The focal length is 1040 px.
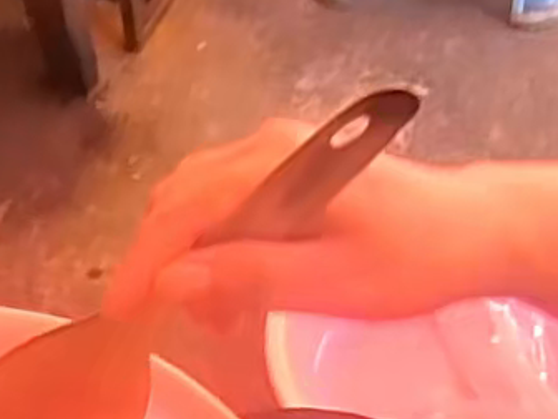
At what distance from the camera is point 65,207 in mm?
1214

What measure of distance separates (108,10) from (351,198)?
1.152 meters

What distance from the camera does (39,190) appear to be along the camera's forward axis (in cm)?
123.3

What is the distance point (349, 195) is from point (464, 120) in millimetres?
1143

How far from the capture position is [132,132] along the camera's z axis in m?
1.301

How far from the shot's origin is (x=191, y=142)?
4.413 feet

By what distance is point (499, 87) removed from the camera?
141.5 cm

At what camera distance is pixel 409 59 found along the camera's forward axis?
1443mm

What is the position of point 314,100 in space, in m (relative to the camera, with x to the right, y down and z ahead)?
(0.047, -0.146, 1.388)

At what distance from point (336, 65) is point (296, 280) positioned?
1098mm

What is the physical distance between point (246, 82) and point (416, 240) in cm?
105.9

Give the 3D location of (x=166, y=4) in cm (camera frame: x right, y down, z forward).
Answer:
(-15.7, -28.6, 142.6)

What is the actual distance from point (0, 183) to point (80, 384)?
2.981 ft

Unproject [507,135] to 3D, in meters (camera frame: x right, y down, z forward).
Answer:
(0.282, -0.093, 1.303)

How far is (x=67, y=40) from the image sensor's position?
1354mm

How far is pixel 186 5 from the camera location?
144.5 cm

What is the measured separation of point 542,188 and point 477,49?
3.600ft

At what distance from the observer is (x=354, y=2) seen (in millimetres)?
1402
